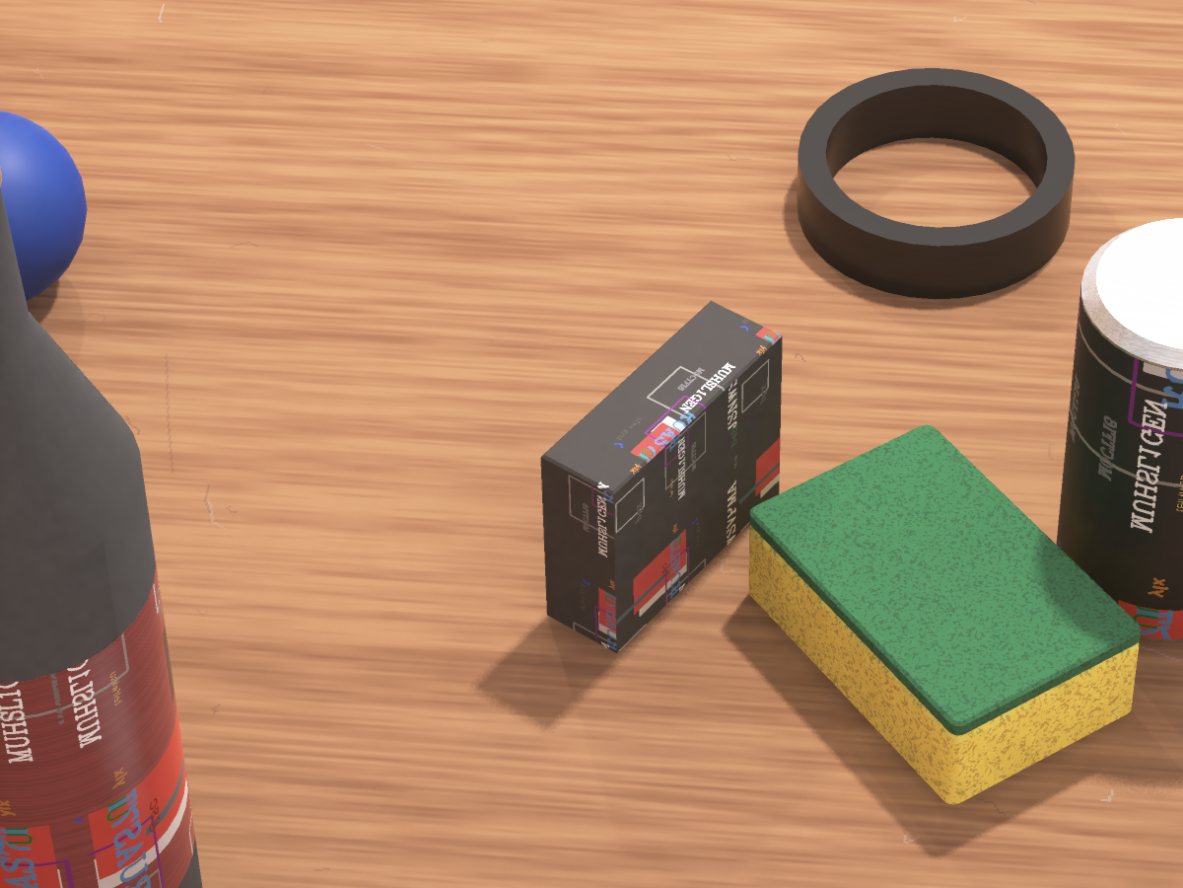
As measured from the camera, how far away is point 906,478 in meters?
1.166

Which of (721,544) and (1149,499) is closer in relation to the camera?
(1149,499)

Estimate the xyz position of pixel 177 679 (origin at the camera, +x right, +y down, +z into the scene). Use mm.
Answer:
(-127, 72, 1163)

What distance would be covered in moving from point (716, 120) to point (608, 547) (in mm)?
264

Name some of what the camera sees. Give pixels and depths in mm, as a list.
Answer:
- sponge (942, 613): 1125 mm
- box (661, 475): 1139 mm

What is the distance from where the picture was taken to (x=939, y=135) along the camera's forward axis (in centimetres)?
134.1

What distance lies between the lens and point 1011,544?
1.145m

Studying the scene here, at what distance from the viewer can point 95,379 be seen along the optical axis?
4.137ft

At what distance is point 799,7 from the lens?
139.7cm

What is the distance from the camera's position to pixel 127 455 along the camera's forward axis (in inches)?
37.76

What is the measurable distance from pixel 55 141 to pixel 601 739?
292mm

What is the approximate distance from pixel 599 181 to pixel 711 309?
0.544ft

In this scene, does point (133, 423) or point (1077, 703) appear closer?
point (1077, 703)

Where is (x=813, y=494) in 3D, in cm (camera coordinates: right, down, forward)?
(6.8, 1.6, 116.2)

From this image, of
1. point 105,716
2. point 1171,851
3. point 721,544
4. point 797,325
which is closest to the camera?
point 105,716

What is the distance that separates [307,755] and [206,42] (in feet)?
1.152

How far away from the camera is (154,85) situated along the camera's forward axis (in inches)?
54.02

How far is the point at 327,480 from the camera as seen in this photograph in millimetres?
1225
